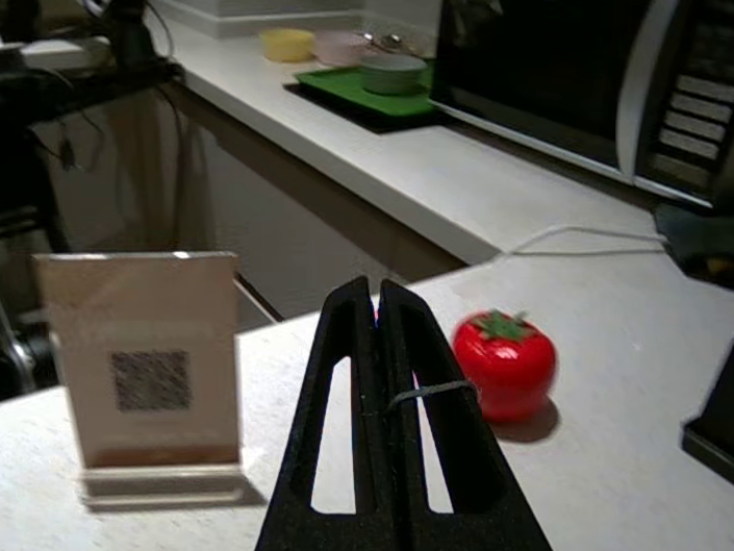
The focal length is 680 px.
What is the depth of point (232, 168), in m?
1.306
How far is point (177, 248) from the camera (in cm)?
173.8
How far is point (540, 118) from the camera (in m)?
0.877
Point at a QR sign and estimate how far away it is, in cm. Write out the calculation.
Location: (151, 375)
Opposite edges: (114, 382), (188, 380)
Size in pixels = sqrt((188 - 114)^2 + (382 - 380)^2) = 74 px
Physical size ≈ 4.2 cm
Depth = focal length * physical size / size in pixels = 680 * 4.2 / 74 = 38.6 cm
